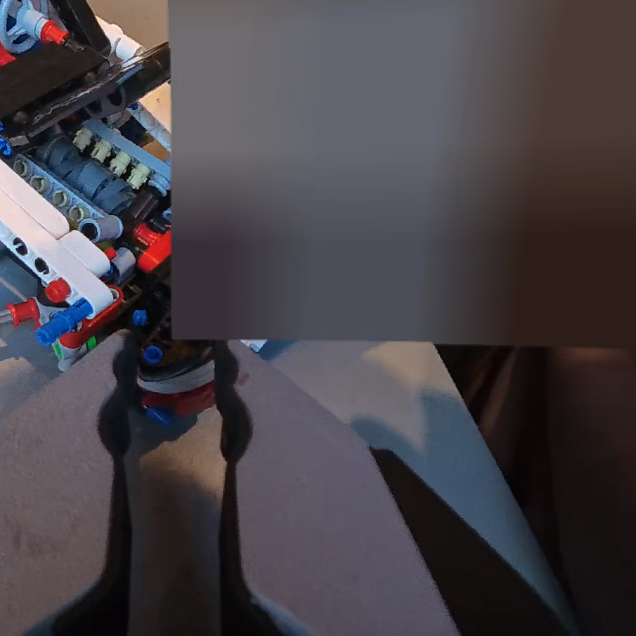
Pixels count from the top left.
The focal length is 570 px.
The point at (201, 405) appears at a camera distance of 170 millimetres.
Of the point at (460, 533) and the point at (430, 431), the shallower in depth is the point at (460, 533).
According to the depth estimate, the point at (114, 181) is 185 millimetres from the camera.
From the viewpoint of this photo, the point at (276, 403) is 105 millimetres away.
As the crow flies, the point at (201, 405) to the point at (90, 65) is 114 millimetres.
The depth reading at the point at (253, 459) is 91 millimetres.
